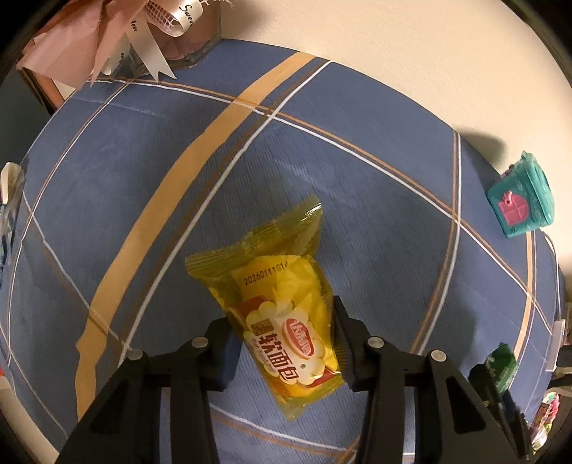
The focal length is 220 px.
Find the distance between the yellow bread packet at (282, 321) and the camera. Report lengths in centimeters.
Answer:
roughly 8.3 cm
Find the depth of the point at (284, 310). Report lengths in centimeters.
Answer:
roughly 8.4 cm
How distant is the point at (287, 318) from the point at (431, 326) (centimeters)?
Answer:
roughly 12.8 cm
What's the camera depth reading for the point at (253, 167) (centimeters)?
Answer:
roughly 15.5 cm
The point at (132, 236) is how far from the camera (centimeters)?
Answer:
roughly 13.6 cm
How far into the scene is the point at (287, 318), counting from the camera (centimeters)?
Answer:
roughly 8.4 cm
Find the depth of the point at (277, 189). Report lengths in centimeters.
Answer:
roughly 15.1 cm
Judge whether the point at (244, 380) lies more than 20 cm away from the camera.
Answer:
no
